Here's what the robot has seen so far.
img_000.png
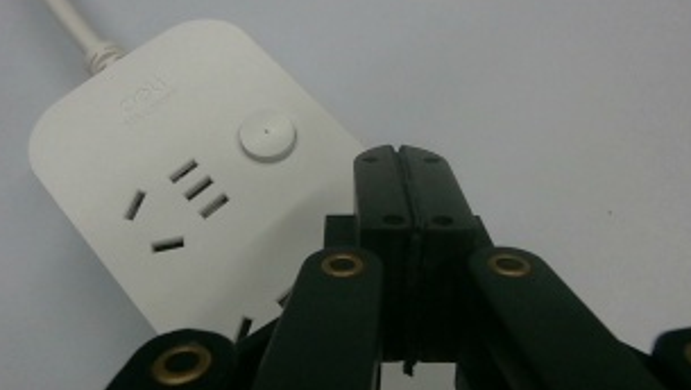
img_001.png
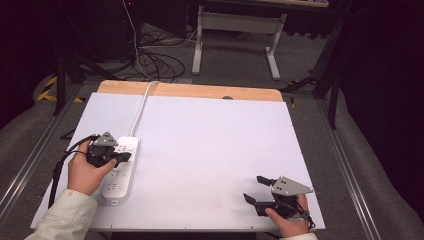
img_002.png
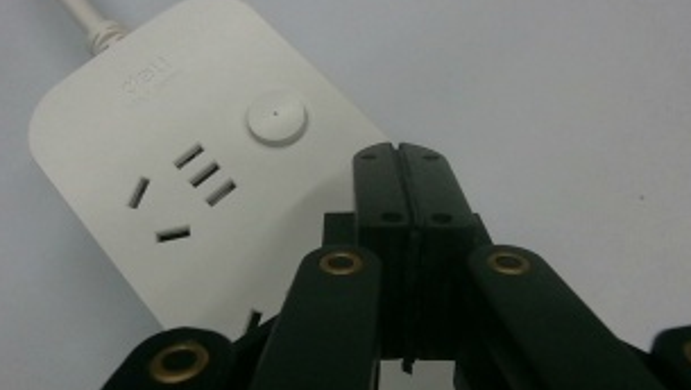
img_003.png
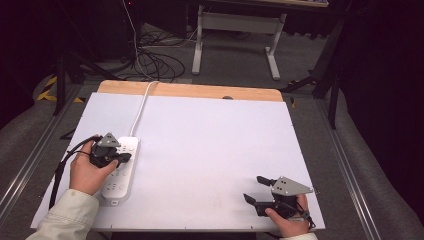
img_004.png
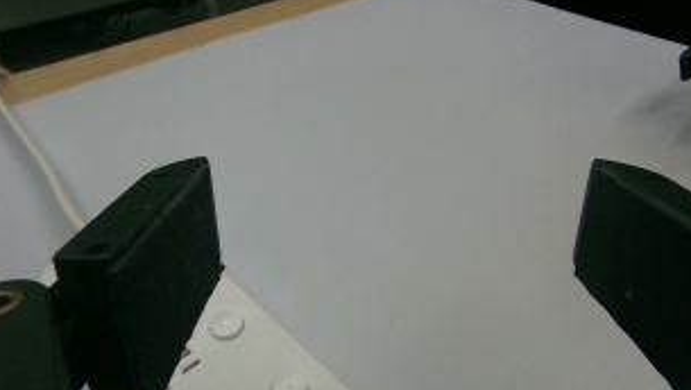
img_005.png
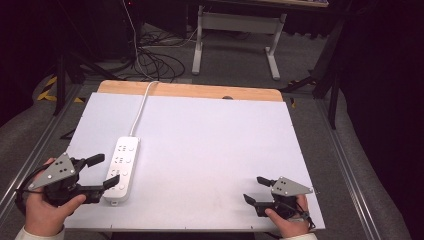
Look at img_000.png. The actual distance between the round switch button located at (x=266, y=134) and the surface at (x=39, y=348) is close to 3.5 in.
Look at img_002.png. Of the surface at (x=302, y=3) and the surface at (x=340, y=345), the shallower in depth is the surface at (x=340, y=345).
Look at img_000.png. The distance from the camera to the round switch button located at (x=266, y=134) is 5.0 in.
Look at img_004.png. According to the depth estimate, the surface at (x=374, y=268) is 11.2 in from the camera.
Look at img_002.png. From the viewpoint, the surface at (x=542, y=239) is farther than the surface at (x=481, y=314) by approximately 2.8 in.
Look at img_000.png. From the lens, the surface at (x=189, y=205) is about 4.8 in away.
